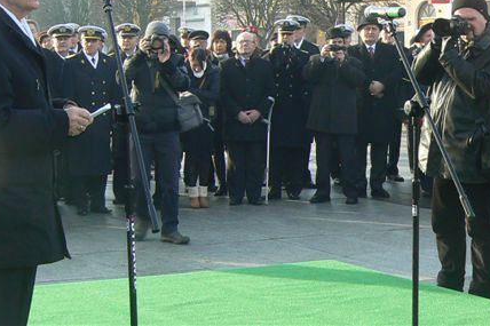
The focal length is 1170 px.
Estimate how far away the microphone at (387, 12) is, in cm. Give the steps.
Edge pixels: (363, 12), (406, 13)
Real span parallel to the image plane ≈ 24.5 cm
Span in the image = √((406 - 363)² + (13 - 12)²) = 43 px
Distance from the camera = focal length × real span / span in the image = 1170 × 24.5 / 43 = 666.6 cm
